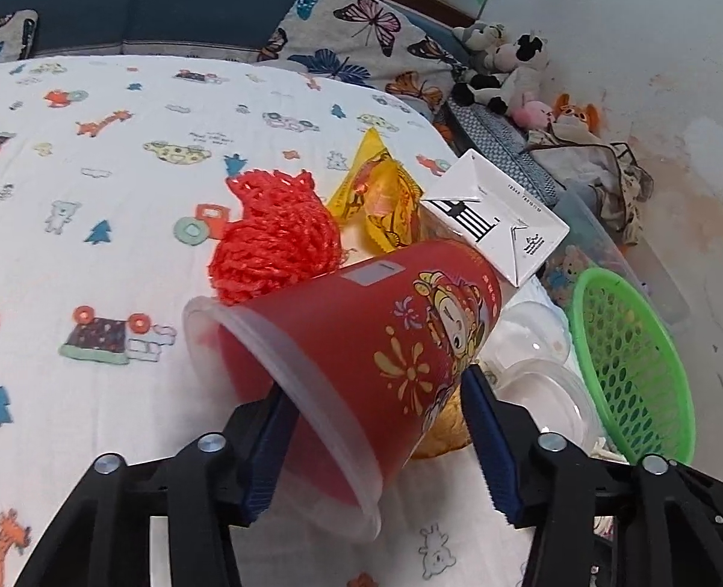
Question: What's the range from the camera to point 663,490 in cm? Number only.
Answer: 5.0

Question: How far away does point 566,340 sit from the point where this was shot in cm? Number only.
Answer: 27.5

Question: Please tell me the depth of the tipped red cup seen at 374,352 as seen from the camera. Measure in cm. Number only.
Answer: 9.6

